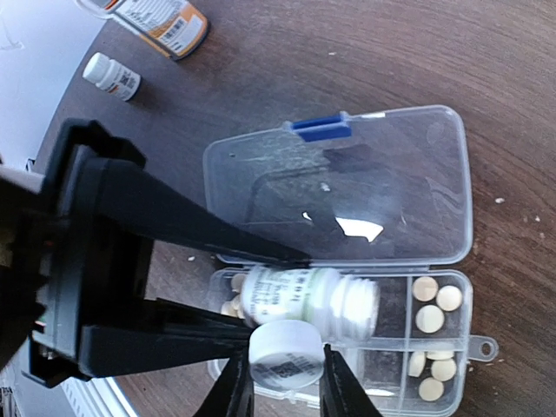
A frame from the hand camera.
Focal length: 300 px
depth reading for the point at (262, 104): 19 centimetres
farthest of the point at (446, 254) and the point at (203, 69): the point at (203, 69)
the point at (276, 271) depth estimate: 11 centimetres
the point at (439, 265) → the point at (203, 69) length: 22 centimetres
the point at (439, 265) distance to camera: 12 centimetres
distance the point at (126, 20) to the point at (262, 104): 14 centimetres
